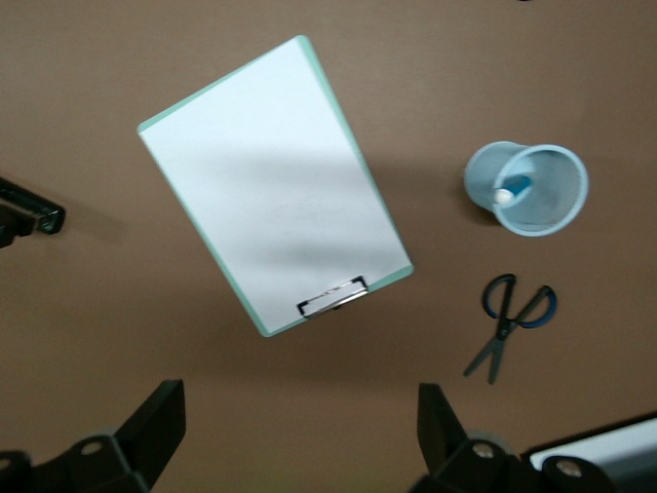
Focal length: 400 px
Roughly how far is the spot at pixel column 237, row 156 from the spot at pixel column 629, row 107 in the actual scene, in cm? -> roughly 45.3cm
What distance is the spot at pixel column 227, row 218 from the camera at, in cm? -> That's 49.2cm.
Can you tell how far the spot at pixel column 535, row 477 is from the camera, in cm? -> I'd estimate 10.1cm.
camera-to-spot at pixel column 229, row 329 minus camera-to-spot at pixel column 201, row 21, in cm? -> Approximately 11.2cm.
